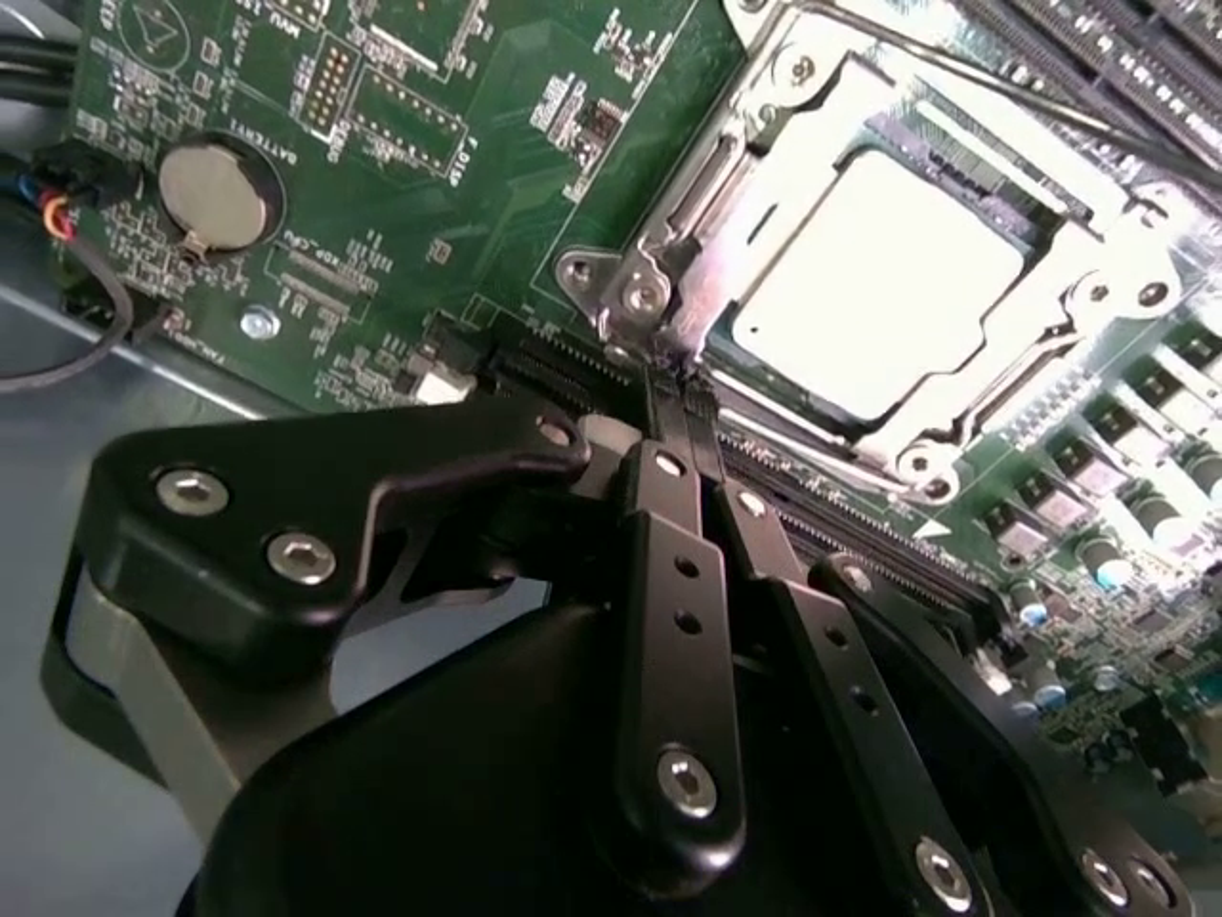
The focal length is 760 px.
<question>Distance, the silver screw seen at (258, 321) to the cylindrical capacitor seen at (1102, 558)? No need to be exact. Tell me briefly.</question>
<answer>Best guess: 0.20 meters.</answer>
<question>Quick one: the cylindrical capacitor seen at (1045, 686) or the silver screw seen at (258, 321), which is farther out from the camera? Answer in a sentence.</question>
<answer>The farther one is the cylindrical capacitor.</answer>
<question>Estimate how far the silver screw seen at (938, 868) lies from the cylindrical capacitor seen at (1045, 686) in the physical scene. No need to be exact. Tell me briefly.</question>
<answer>Best guess: 0.16 meters.</answer>
